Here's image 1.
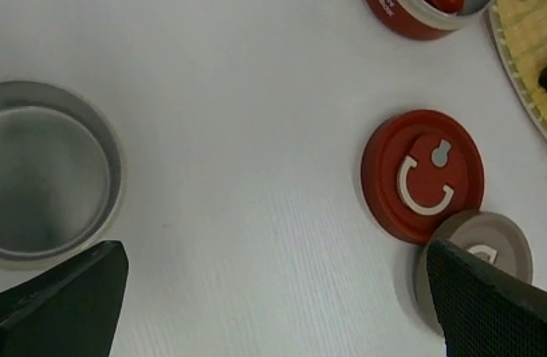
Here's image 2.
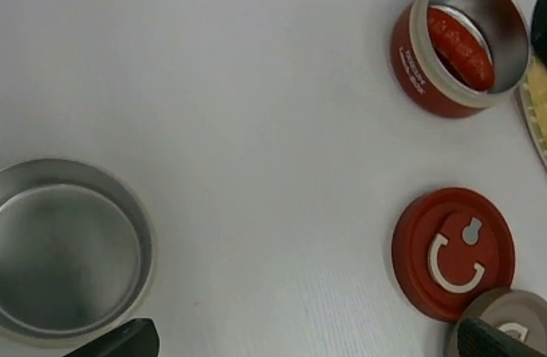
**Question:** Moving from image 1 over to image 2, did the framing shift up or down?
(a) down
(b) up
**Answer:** (b) up

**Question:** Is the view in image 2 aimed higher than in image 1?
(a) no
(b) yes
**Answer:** (b) yes

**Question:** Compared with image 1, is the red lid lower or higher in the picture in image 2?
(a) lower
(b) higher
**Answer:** (a) lower

